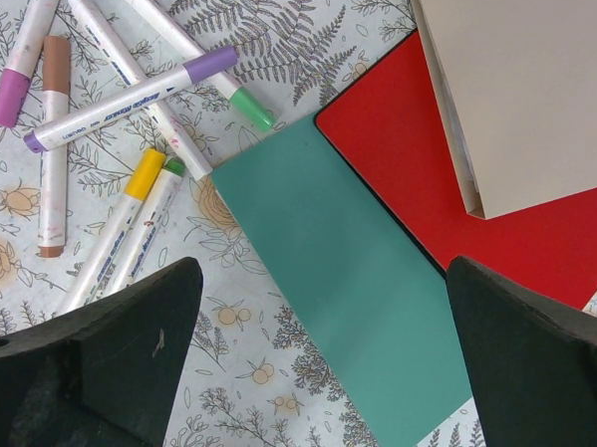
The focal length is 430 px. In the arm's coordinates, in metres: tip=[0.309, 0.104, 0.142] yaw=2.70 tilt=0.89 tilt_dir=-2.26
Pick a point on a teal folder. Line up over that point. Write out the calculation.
Teal folder: at (361, 285)
Spot straight below the gripper: (265, 237)
Gap right in the picture ~ 0.066 m
Gap up in the picture ~ -0.034 m
Picture right, in the arm's axes = (cos(yaw), sin(yaw)) = (cos(2.70), sin(2.70)) = (-0.904, 0.427)
Picture up, in the arm's axes = (-sin(yaw), cos(yaw)) = (-0.427, -0.904)
Move = gap right * picture right + gap up * picture up = 0.066 * (-0.904, 0.427) + (-0.034) * (-0.427, -0.904) = (-0.045, 0.059) m
Target = tip + move = (0.309, 0.104) + (-0.045, 0.059) = (0.264, 0.163) m
Length of the move = sqrt((-0.045)**2 + 0.059**2) = 0.074 m
Lined up to begin with (within 0.02 m)? 0.074 >= 0.02, so no
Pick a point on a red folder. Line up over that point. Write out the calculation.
Red folder: at (555, 245)
Spot straight below the gripper: (265, 237)
Gap right in the picture ~ 0.211 m
Gap up in the picture ~ -0.010 m
Picture right, in the arm's axes = (cos(yaw), sin(yaw)) = (cos(2.70), sin(2.70)) = (-0.904, 0.427)
Picture up, in the arm's axes = (-sin(yaw), cos(yaw)) = (-0.427, -0.904)
Move = gap right * picture right + gap up * picture up = 0.211 * (-0.904, 0.427) + (-0.010) * (-0.427, -0.904) = (-0.186, 0.099) m
Target = tip + move = (0.309, 0.104) + (-0.186, 0.099) = (0.123, 0.203) m
Length of the move = sqrt((-0.186)**2 + 0.099**2) = 0.211 m
Lined up to begin with (within 0.02 m)? 0.211 >= 0.02, so no
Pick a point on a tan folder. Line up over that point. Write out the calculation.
Tan folder: at (587, 59)
Spot straight below the gripper: (265, 237)
Gap right in the picture ~ 0.232 m
Gap up in the picture ~ 0.127 m
Picture right, in the arm's axes = (cos(yaw), sin(yaw)) = (cos(2.70), sin(2.70)) = (-0.904, 0.427)
Picture up, in the arm's axes = (-sin(yaw), cos(yaw)) = (-0.427, -0.904)
Move = gap right * picture right + gap up * picture up = 0.232 * (-0.904, 0.427) + 0.127 * (-0.427, -0.904) = (-0.264, -0.016) m
Target = tip + move = (0.309, 0.104) + (-0.264, -0.016) = (0.045, 0.088) m
Length of the move = sqrt((-0.264)**2 + (-0.016)**2) = 0.264 m
Lined up to begin with (within 0.02 m)? 0.264 >= 0.02, so no
